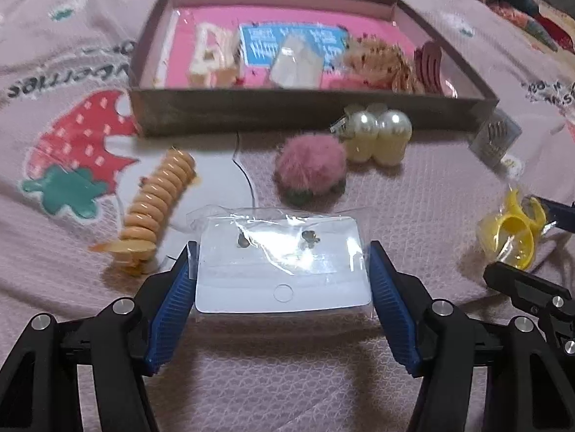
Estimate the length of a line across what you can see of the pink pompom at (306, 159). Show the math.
True size ~ 3.4 cm
Endpoints: (299, 135), (319, 196)
Apparent size = sqrt((319 - 299)**2 + (196 - 135)**2) = 64 px
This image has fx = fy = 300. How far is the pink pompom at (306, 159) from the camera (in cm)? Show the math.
Depth = focal length * true size / apparent size = 300 * 3.4 / 64 = 15.9 cm
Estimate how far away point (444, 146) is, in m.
0.22
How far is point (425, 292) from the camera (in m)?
0.08
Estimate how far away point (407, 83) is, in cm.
22.7
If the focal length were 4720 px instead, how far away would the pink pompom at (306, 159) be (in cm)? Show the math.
Depth = focal length * true size / apparent size = 4720 * 3.4 / 64 = 250.8 cm
